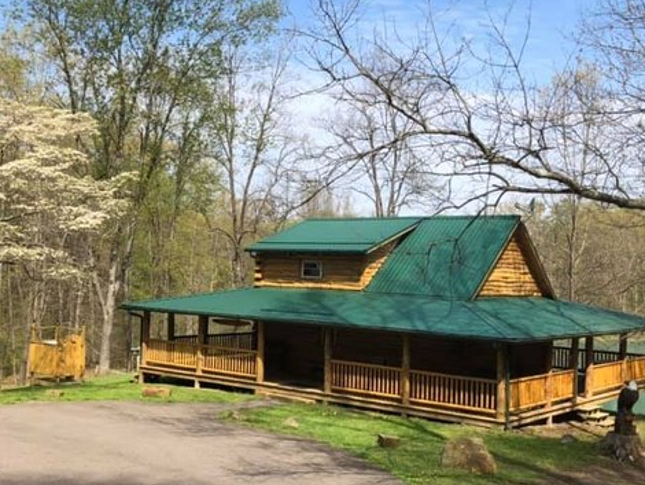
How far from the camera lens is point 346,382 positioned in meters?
19.7

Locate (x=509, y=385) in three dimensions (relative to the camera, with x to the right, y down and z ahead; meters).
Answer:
(4.67, 3.56, 16.86)

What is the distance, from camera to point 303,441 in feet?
43.7

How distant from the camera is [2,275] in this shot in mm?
36078

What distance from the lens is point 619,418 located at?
48.8 feet

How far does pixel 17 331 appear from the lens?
39467 mm

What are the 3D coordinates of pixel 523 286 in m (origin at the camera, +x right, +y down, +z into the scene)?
(6.50, 1.43, 21.97)

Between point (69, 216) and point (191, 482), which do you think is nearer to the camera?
point (191, 482)

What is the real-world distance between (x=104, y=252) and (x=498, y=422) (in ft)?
90.1

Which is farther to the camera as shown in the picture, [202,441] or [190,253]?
[190,253]

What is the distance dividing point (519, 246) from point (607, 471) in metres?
9.81

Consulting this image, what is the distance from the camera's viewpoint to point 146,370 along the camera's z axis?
23.5 metres

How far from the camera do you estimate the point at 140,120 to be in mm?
30190

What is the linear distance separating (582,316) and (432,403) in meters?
5.69

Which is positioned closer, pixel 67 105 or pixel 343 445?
pixel 343 445

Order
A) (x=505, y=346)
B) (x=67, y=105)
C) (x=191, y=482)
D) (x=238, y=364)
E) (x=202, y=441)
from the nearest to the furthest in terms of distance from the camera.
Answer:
(x=191, y=482) → (x=202, y=441) → (x=505, y=346) → (x=238, y=364) → (x=67, y=105)

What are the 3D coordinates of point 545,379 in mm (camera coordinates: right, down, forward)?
(6035, 3718, 18292)

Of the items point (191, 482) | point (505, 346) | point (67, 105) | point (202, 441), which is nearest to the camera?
point (191, 482)

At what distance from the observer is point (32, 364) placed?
24.4 meters

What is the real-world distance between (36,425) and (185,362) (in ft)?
29.9

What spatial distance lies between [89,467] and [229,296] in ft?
45.7

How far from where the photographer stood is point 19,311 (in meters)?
40.0

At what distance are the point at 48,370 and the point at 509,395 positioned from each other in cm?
1607
